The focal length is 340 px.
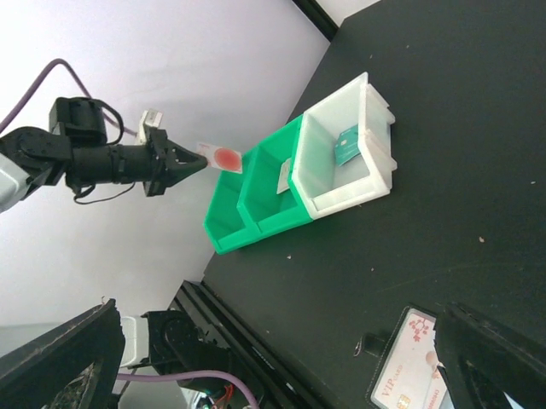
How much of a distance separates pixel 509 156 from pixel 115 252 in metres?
0.67

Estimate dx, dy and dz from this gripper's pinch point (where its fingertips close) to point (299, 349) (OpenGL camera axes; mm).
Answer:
(34, -147, -319)

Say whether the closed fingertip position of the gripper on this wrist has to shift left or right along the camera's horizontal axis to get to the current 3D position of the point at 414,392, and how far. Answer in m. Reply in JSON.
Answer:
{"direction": "right", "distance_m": 0.121}

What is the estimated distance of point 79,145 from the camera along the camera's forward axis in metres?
0.46

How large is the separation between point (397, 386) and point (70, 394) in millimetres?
294

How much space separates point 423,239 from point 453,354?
298 mm

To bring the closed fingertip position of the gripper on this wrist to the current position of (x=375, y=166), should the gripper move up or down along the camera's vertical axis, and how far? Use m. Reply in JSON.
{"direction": "up", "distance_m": 0.079}

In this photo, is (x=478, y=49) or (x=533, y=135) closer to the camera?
(x=533, y=135)

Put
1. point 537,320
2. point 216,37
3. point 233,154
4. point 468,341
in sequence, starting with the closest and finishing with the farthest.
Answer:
point 468,341
point 537,320
point 233,154
point 216,37

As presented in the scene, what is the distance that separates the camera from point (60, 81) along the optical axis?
23.60 inches

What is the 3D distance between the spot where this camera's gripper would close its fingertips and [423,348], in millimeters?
259

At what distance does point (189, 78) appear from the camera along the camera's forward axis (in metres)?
0.71

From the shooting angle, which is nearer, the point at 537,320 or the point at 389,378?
the point at 537,320

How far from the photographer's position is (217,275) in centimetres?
66.6

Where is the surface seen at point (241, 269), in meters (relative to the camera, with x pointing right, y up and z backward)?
(-0.052, -0.117, -0.611)

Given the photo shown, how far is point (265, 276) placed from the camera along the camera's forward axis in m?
0.54

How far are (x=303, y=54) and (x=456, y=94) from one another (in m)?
0.51

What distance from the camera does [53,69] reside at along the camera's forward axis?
592 mm

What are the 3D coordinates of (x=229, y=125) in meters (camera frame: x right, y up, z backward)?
(-0.093, 0.184, -0.768)

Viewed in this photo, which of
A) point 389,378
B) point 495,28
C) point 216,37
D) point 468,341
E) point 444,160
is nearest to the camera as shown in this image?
point 468,341

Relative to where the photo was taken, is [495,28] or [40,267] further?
[40,267]

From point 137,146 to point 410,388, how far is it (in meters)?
0.46

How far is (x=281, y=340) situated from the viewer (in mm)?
447

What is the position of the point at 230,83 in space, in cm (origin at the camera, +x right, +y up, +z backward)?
(-8.8, 27.7, -75.9)

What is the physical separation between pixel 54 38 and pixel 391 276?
2.220 ft

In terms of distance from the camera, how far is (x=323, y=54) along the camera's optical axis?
2.878ft

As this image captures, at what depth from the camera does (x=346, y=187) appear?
1.402 feet
